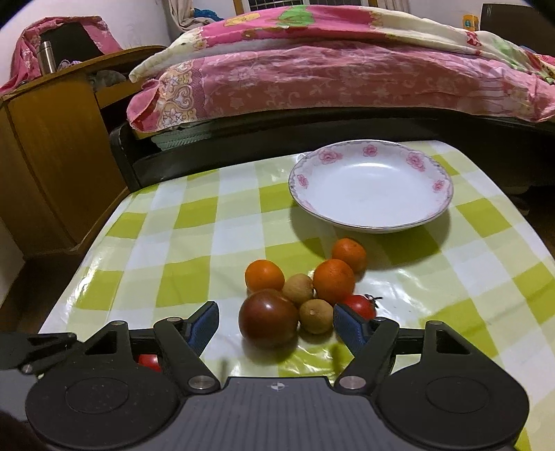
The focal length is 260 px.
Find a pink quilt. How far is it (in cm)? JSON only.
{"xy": [312, 76], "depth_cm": 30.7}
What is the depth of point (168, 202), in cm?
34.6
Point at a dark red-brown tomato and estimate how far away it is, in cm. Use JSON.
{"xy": [269, 319], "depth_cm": 16.1}
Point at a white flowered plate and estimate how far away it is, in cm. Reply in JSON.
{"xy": [302, 180], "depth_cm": 28.7}
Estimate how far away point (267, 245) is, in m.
0.255
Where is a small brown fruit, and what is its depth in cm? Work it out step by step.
Position in the image: (316, 315)
Opposite edges: (316, 298), (316, 335)
Span in the image = 335 − 298 = 37 px
Actual span ≈ 2.6 cm
Distance from the camera = focal length × actual span / span in the image = 260 × 2.6 / 37 = 18.3 cm
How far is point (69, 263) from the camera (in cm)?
59.8
